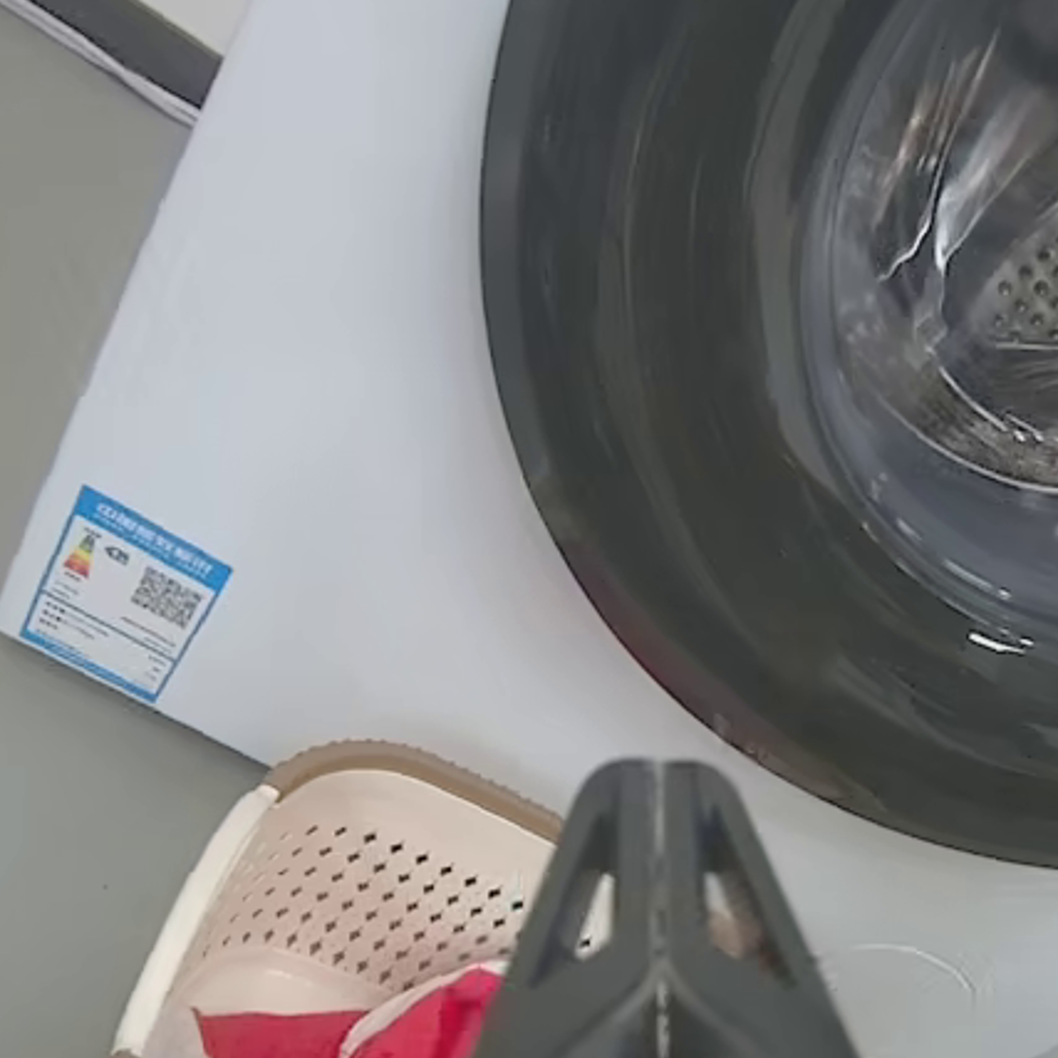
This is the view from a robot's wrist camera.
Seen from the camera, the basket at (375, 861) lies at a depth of 51.9 cm.
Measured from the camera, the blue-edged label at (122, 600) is 53.3 cm away.
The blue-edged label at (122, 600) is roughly 6.7 cm across.
